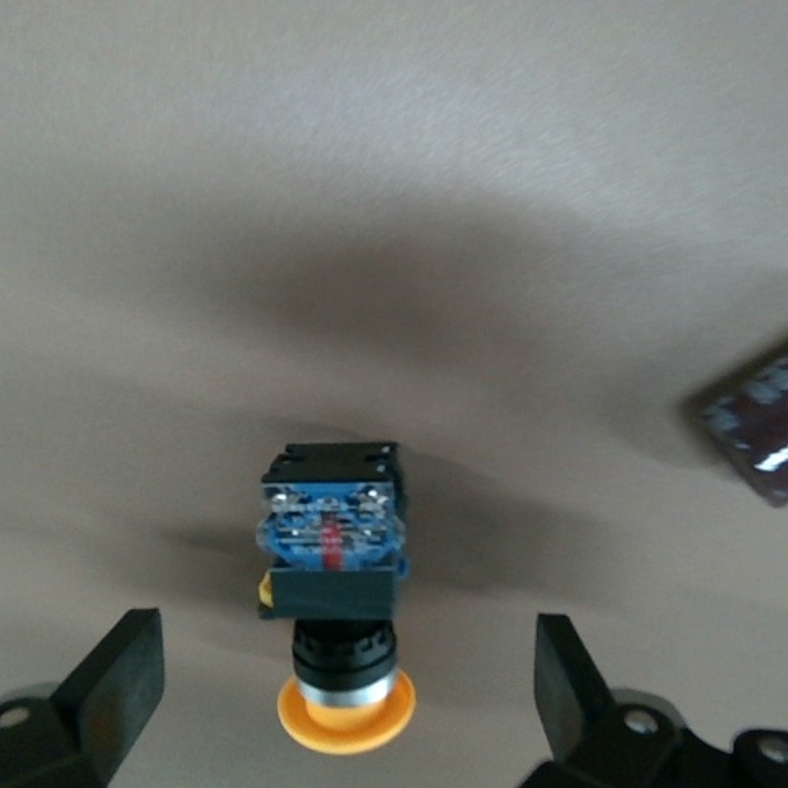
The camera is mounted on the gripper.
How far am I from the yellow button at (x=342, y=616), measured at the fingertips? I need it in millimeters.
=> 4 mm
